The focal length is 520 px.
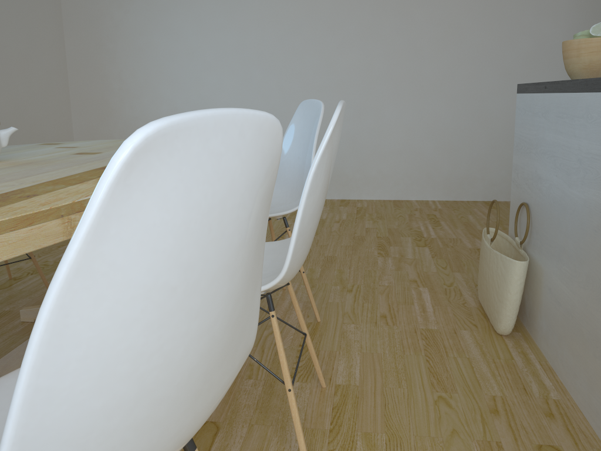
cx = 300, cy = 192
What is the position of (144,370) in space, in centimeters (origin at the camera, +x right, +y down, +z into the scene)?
(-15, 18, 51)

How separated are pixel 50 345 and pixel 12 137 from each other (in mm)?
4205

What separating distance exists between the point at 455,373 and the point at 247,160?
56.9 inches

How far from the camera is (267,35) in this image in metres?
4.49

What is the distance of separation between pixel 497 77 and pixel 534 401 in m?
3.30

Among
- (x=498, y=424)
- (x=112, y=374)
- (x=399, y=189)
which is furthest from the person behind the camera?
(x=399, y=189)

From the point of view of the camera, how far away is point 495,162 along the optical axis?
4431 mm

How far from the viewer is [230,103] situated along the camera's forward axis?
15.2 ft

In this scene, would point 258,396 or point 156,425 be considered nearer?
point 156,425

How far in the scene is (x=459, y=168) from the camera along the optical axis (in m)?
4.48

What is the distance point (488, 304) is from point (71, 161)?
1.62 m

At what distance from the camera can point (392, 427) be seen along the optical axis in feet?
4.76

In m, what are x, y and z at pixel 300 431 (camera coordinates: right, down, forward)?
(0.00, 0.58, 1.26)

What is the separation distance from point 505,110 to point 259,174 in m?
4.19

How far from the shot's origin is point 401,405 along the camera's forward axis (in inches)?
61.1

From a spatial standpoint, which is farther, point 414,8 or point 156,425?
point 414,8

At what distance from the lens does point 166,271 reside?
49 centimetres

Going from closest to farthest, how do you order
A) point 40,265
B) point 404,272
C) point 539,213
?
point 539,213, point 404,272, point 40,265

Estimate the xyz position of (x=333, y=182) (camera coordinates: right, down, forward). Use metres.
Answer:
(0.29, -0.09, 4.65)

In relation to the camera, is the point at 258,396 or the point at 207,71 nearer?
the point at 258,396

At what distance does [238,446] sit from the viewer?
4.53 feet

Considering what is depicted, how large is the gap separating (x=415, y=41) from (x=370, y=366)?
324cm

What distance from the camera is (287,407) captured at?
61.1 inches
